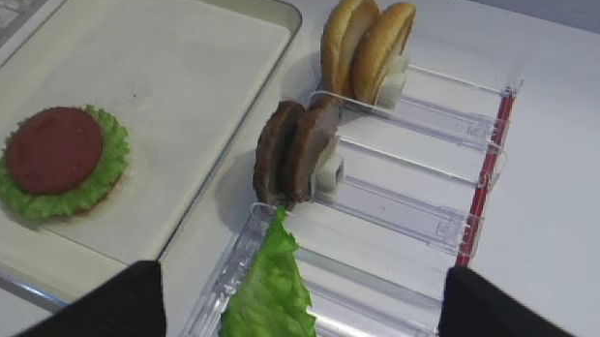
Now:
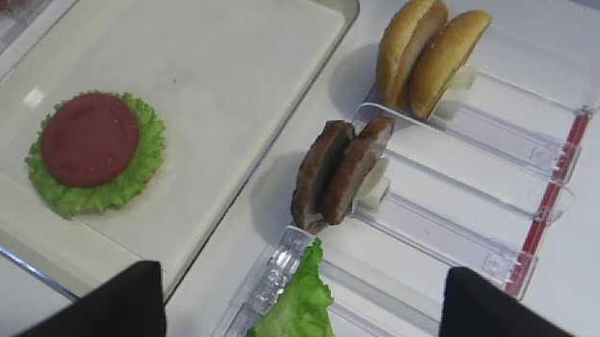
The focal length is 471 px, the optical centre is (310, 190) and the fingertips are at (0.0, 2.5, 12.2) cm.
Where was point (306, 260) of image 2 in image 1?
[270, 223]
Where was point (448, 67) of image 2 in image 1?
[383, 49]
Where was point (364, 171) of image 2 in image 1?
[317, 145]
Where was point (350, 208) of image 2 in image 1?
[310, 189]
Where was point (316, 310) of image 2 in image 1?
[284, 260]
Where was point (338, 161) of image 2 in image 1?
[292, 134]
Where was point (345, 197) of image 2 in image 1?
[302, 166]
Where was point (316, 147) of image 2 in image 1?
[272, 122]
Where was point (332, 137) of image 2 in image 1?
[285, 112]
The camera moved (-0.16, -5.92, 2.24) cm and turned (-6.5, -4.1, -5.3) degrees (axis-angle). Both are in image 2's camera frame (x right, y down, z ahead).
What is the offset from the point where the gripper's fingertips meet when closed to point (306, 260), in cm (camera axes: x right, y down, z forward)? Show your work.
Match in image 1: (270, 223)
Lens distortion: small
With the camera's turn undone = (270, 223) rotated by (6.5, 4.1, 5.3) degrees = (303, 167)
Disparity in y = 167 - 260 = -93 px
Pixels from centre = 167 - 190 = -23 px
Depth = (focal length * move down - pixels from centre * move ahead) / disparity = (471 * (-5.92) - (-23) * 2.24) / (-93) = (-2788.32 - (-51.52)) / (-93) = -2736.8 / (-93) = 29.4 cm
Right of the camera = (x - centre x) * depth / focal length = (306 - 310) * 29.4 / 471 = -0.2 cm
Down from the camera = (y - centre y) * depth / focal length = (260 - 190) * 29.4 / 471 = 4.4 cm
Offset = (right, down, depth) - fingertips = (-0.2, 4.4, 29.4) - (0.0, 2.5, 12.2) = (-0.2, 1.9, 17.2) cm
Between the fingers? no
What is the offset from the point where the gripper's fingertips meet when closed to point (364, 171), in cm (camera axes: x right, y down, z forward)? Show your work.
Match in image 1: (317, 145)
Lens distortion: small
With the camera's turn undone = (317, 145) rotated by (6.5, 4.1, 5.3) degrees = (358, 92)
Disparity in y = 92 - 171 = -79 px
Pixels from centre = 92 - 190 = -98 px
Depth = (focal length * move down - pixels from centre * move ahead) / disparity = (471 * (-5.92) - (-98) * 2.24) / (-79) = (-2788.32 - (-219.52)) / (-79) = -2568.8 / (-79) = 32.5 cm
Right of the camera = (x - centre x) * depth / focal length = (364 - 310) * 32.5 / 471 = 3.7 cm
Down from the camera = (y - centre y) * depth / focal length = (171 - 190) * 32.5 / 471 = -1.3 cm
Offset = (right, down, depth) - fingertips = (3.7, -1.3, 32.5) - (0.0, 2.5, 12.2) = (3.7, -3.8, 20.3) cm
Between the fingers? no
